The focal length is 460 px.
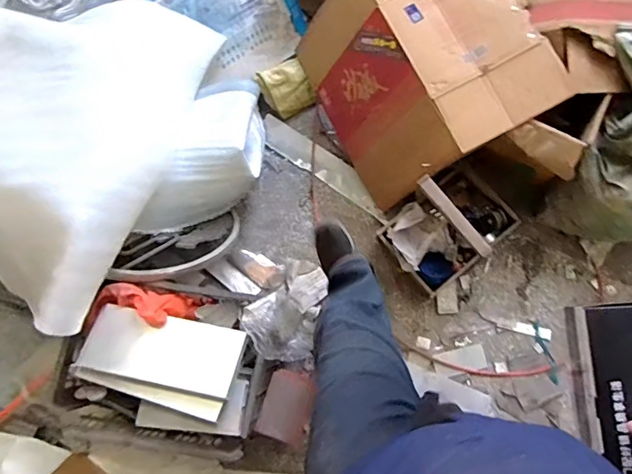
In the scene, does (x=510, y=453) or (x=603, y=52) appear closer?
(x=510, y=453)

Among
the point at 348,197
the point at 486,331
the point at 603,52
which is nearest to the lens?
the point at 603,52

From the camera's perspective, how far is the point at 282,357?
1334 millimetres

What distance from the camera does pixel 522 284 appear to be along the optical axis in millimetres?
1386

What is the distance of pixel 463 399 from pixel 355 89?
37.71 inches

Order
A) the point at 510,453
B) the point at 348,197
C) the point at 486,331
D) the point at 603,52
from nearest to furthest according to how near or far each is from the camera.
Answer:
the point at 510,453 → the point at 603,52 → the point at 486,331 → the point at 348,197

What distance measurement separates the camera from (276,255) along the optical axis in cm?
150.1

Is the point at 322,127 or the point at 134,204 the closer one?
the point at 134,204

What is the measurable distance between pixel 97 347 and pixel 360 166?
34.32 inches

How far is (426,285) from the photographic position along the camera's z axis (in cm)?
130.1

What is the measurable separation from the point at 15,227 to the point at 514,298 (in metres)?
1.33

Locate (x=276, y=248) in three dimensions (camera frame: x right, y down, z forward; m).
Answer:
(-0.118, 0.036, 1.506)

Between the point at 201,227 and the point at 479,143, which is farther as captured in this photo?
the point at 201,227

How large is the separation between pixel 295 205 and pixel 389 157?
35.7 cm

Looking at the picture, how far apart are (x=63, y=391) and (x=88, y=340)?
142mm

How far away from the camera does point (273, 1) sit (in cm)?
152.1

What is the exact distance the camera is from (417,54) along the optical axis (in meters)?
1.17

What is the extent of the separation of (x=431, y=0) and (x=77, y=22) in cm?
89.6

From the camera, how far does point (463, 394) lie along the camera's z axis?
4.341 feet

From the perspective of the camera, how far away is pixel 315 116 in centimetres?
154.6

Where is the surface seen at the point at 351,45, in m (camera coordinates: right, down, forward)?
(0.109, -0.553, 1.325)

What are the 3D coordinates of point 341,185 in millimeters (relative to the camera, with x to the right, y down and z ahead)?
(91, -171, 1519)

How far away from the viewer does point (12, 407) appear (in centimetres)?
138.8
